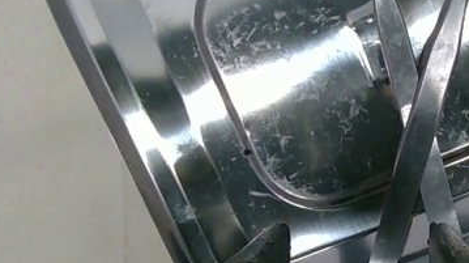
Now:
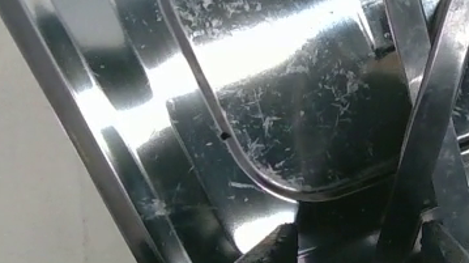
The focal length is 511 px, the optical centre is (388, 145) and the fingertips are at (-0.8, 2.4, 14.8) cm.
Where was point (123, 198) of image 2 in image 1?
[160, 204]
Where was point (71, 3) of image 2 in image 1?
[124, 42]
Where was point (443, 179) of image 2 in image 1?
[429, 188]
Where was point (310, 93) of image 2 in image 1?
[319, 116]
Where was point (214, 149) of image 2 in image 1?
[238, 163]
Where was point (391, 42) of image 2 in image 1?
[386, 75]
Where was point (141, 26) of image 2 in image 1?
[181, 61]
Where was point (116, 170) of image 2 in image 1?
[156, 180]
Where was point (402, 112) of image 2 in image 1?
[395, 133]
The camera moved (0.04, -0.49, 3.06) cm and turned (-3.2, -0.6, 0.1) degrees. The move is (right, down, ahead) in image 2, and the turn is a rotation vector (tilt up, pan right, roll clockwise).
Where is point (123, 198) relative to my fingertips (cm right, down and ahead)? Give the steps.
Same point in image 1: (160, 204)
Lens distortion: small
With the camera's turn undone = (160, 204) rotated by (3.2, 0.6, -0.1) degrees = (168, 175)
Disparity in x = 168 - 123 = 45 px
Pixels from centre = 168 - 388 = -220 px
Depth = (focal length × move right - pixels from centre × move ahead) / disparity = (511 × 0.04 - (-220) × 3.06) / 45 = (20.44 - (-673.2)) / 45 = 693.64 / 45 = 15.4 cm
Right of the camera = (x - centre x) × depth / focal length = (123 - 388) × 15.4 / 511 = -8.0 cm
Down from the camera = (y - centre y) × depth / focal length = (198 - 145) × 15.4 / 511 = 1.6 cm
Offset = (right, down, depth) - fingertips = (-8.0, 1.6, 15.4) - (-0.8, 2.4, 14.8) = (-7.2, -0.8, 0.6) cm
Would closing now pinch that exact spot? no
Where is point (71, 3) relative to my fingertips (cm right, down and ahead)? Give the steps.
Same point in image 1: (124, 42)
Lens distortion: small
With the camera's turn undone = (124, 42) rotated by (3.2, 0.6, -0.1) degrees = (127, 13)
Disparity in x = 127 - 71 = 56 px
Pixels from centre = 127 - 388 = -261 px
Depth = (focal length × move right - pixels from centre × move ahead) / disparity = (511 × 0.04 - (-261) × 3.06) / 56 = (20.44 - (-798.66)) / 56 = 819.1 / 56 = 14.6 cm
Right of the camera = (x - centre x) × depth / focal length = (71 - 388) × 14.6 / 511 = -9.1 cm
Down from the camera = (y - centre y) × depth / focal length = (3 - 145) × 14.6 / 511 = -4.1 cm
Offset = (right, down, depth) - fingertips = (-9.1, -4.1, 14.6) - (-0.8, 2.4, 14.8) = (-8.3, -6.5, -0.2) cm
Would closing now pinch that exact spot? no
